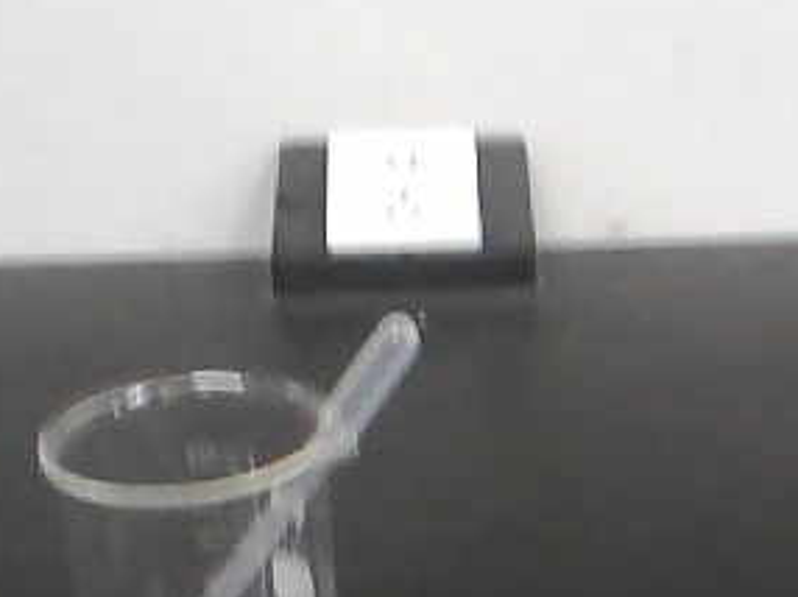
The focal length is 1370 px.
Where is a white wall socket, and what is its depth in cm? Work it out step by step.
Location: (400, 182)
Edges: (326, 193), (474, 189)
Apparent span = sqrt((474 - 326)^2 + (193 - 189)^2) = 148 px
Actual span: about 8.5 cm
Distance = focal length * actual span / apparent span = 1370 * 8.5 / 148 = 78.7 cm
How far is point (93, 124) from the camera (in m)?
0.812
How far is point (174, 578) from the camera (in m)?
0.346
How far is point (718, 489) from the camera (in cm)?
55.2
